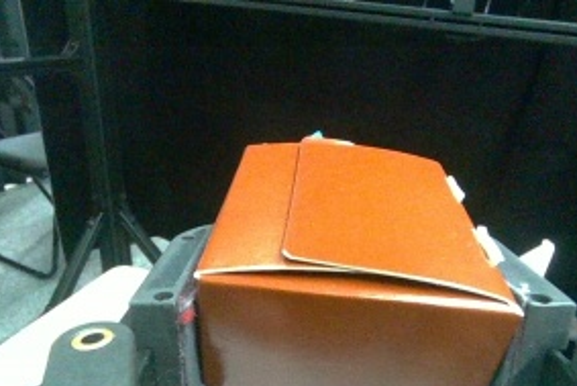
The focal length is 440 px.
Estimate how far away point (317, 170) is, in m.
0.11
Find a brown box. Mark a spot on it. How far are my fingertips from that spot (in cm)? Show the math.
Where the fingertips would meet: at (327, 275), depth ≈ 11.4 cm
Brown box: at (359, 311), depth ≈ 7.3 cm
Forward = object depth − fingertip depth = 7.3 − 11.4 = -4.1 cm
Right of the fingertips ≈ 0.2 cm
Down from the fingertips ≈ 0.3 cm
Distance = √(forward² + right² + down²) = √((-4.1)² + 0.2² + 0.3²) = 4.1 cm
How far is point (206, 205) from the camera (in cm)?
144.1
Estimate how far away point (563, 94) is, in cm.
95.2
